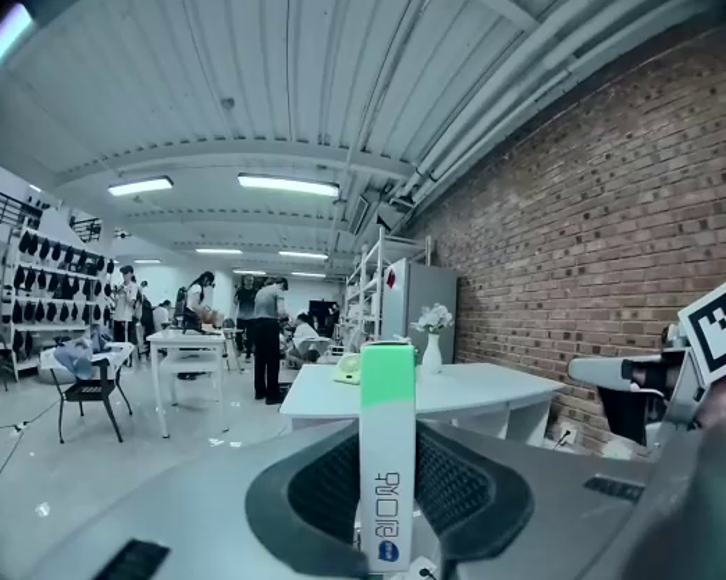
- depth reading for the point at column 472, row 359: 154 centimetres
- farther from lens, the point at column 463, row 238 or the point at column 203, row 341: The point at column 463, row 238
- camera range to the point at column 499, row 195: 139 centimetres
